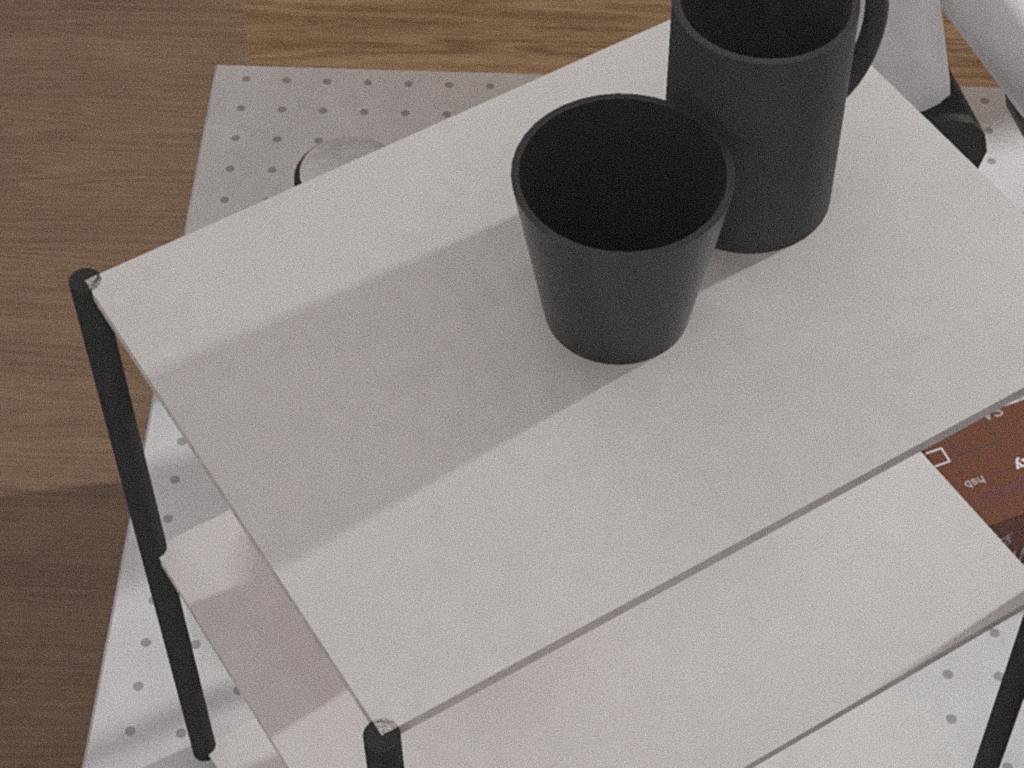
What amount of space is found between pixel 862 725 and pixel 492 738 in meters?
0.308

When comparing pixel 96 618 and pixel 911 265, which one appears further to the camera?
pixel 96 618

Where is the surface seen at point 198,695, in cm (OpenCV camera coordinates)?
(-16.8, 16.7, 116.8)

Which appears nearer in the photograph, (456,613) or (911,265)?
(456,613)

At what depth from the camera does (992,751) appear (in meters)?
1.155

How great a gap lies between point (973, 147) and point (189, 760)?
584 mm

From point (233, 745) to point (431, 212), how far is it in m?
0.423

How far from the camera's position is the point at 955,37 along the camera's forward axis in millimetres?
1711

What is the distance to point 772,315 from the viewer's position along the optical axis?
0.887 metres

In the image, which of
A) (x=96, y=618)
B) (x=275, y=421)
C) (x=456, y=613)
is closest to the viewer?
(x=456, y=613)

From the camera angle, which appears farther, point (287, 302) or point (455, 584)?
point (287, 302)

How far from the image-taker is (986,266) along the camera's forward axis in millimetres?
902

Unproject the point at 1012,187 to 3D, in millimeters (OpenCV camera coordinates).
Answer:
(339, -133, 1480)

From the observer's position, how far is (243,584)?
104.8cm

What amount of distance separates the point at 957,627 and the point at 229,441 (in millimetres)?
378

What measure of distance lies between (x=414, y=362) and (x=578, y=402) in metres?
0.068

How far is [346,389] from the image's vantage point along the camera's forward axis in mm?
866

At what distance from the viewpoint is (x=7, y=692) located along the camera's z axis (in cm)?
208.5

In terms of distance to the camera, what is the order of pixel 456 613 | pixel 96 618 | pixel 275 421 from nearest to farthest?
pixel 456 613 < pixel 275 421 < pixel 96 618

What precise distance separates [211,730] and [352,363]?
400 mm

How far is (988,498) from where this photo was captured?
1245 millimetres

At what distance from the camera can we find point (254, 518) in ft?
2.720

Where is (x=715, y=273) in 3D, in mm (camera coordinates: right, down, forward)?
(84, -46, 901)
